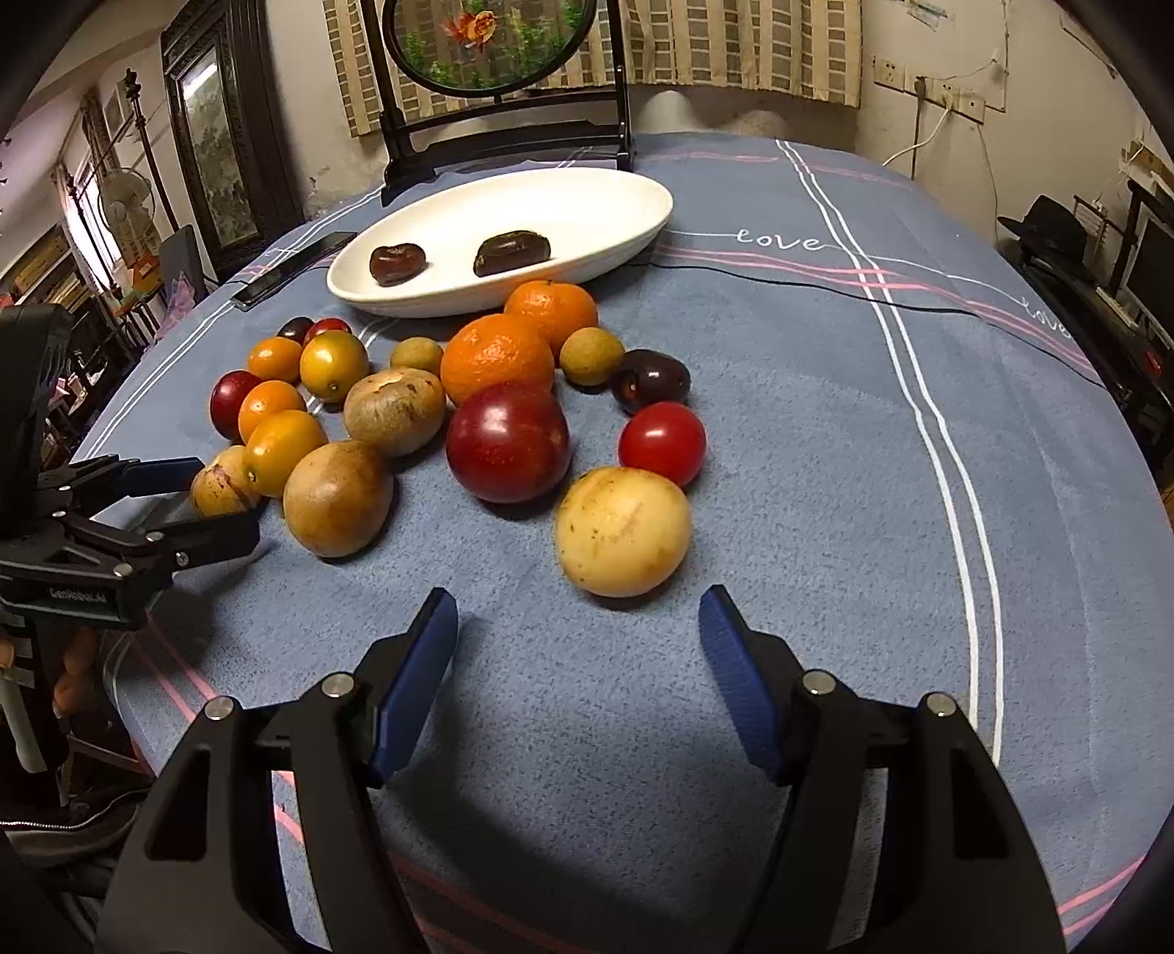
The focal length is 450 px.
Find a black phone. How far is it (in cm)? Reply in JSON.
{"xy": [283, 273], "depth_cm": 37.3}
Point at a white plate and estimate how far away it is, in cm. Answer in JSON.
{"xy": [596, 216], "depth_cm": 31.6}
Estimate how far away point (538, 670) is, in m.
0.116
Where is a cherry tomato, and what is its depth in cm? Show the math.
Location: (662, 442)
Edges: (625, 425), (704, 453)
Size in the image = sqrt((704 - 625)^2 + (453 - 425)^2) = 84 px
Actual size ≈ 2.7 cm
Depth = focal length * actual size / size in the image = 450 * 2.7 / 84 = 14.5 cm
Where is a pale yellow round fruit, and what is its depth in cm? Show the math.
Location: (621, 521)
Edges: (555, 532), (690, 532)
Size in the image = 690 - 555 = 135 px
Actual size ≈ 3.6 cm
Depth = focal length * actual size / size in the image = 450 * 3.6 / 135 = 12.0 cm
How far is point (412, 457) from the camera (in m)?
0.176
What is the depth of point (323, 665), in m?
0.119
